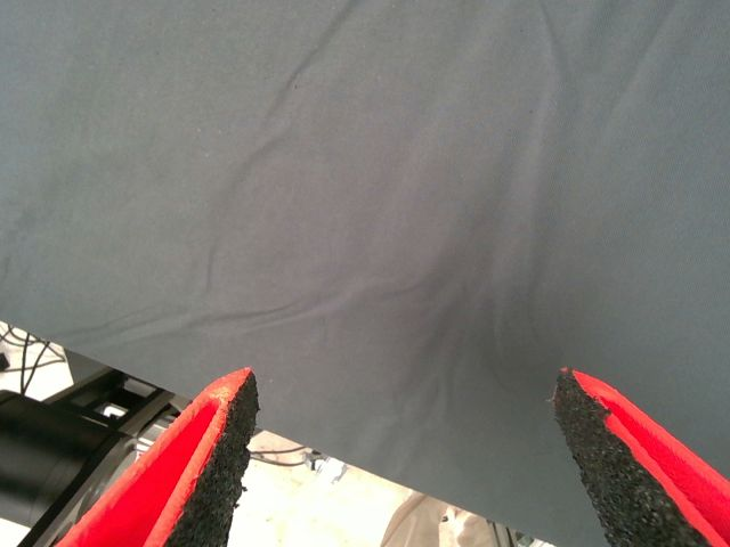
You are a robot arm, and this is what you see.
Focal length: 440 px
Operator: The spot at pixel (570, 59) from the spot at pixel (488, 381), distance?
A: 18.5 centimeters
B: 4.9 centimeters
C: 9.5 centimeters
D: 2.5 centimeters
Robot: A
Operator: How far is the spot at pixel (243, 204) from where the picture was taken?
A: 11.8 centimeters
B: 5.5 centimeters
C: 52.8 centimeters
D: 24.9 centimeters
Robot: D
Operator: How far off is the spot at pixel (179, 196) from whoever took this picture?
A: 44.7 centimeters
B: 24.9 centimeters
Robot: B
